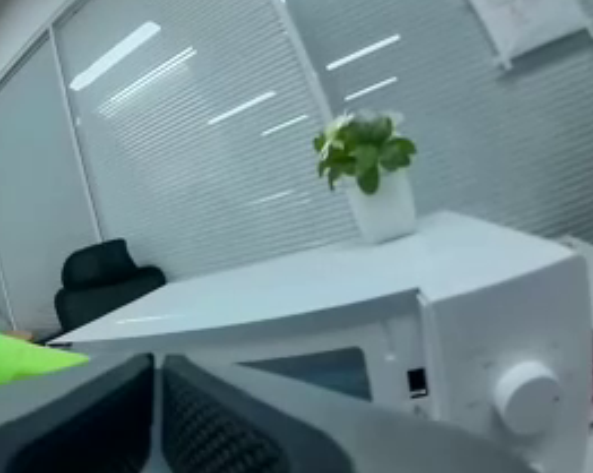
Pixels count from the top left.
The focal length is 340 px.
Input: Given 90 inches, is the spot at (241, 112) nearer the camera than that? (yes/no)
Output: Yes
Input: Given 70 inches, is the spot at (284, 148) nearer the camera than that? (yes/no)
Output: Yes
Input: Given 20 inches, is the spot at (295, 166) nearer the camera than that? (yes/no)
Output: No
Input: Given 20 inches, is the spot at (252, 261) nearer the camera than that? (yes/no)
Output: No
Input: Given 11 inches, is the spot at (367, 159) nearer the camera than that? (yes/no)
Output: No
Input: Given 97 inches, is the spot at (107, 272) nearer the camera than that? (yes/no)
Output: Yes
